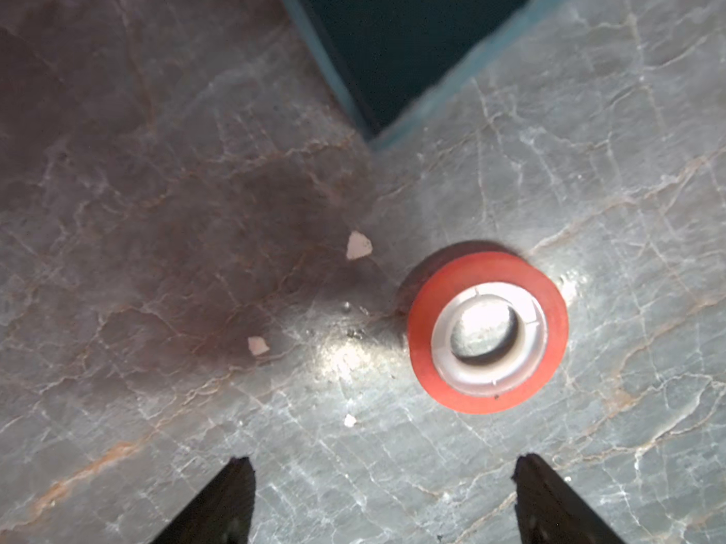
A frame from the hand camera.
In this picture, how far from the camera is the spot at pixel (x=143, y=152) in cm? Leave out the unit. 10.6
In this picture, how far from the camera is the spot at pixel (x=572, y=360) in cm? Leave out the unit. 12.4
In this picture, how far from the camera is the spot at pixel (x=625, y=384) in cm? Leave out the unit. 12.7
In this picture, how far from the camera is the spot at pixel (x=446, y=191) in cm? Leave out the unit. 10.8
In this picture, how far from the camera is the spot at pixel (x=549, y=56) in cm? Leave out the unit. 9.6
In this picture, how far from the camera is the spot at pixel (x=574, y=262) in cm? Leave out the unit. 11.4
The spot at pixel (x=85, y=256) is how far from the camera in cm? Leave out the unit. 11.5
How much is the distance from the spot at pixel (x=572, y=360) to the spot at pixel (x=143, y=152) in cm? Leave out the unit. 15.6
